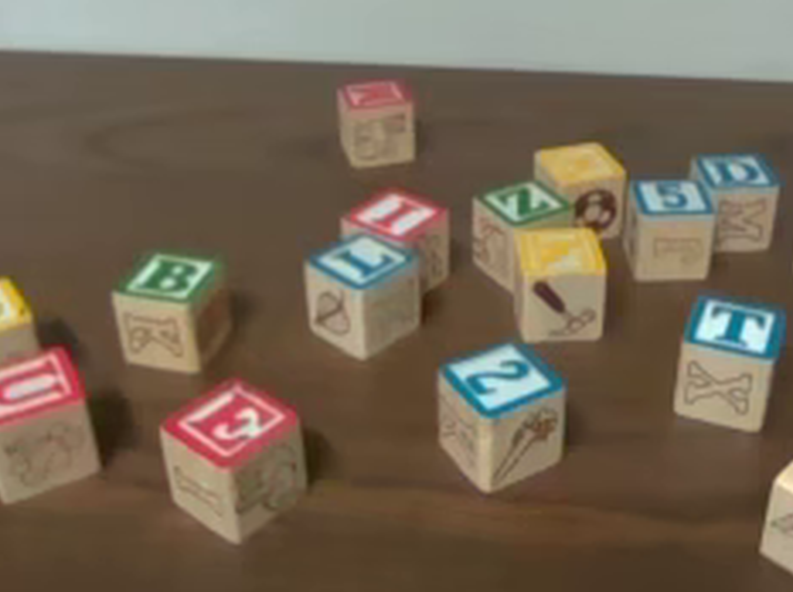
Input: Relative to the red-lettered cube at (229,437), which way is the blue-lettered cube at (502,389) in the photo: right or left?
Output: Right
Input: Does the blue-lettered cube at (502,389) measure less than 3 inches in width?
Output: Yes
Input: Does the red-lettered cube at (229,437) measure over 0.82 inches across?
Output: Yes
